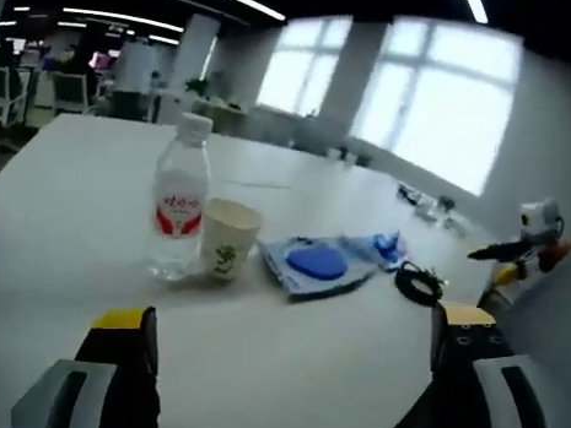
**farther from camera: the cup at x=230, y=239 or point x=470, y=84?**
point x=470, y=84

**Quick one: depth of point x=306, y=61, in cm?**
355.2

**So how far away from us is point x=116, y=146 in this picture, in cm?**
57.2

**Depth of the bottle at x=181, y=196 from the viewer, in cm?**
22.2

**How far does point x=359, y=42 lie from the point of view of this shot, in cm?**
283.5

**Which is nearer in depth, point x=225, y=5 or point x=350, y=396?**
point x=350, y=396

**How far does the camera sit from point x=238, y=358, in cm?**
20.8

